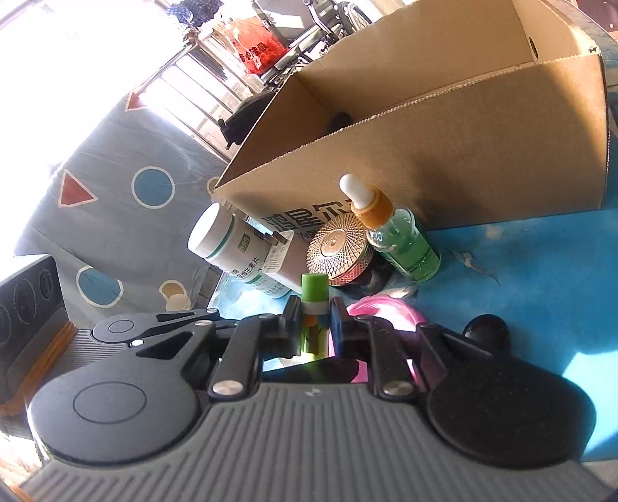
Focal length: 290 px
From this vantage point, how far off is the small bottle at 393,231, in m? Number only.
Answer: 0.164
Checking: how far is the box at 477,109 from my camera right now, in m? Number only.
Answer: 0.108
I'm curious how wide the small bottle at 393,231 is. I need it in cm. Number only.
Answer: 3.1
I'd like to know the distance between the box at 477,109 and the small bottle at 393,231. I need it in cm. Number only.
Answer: 8.4
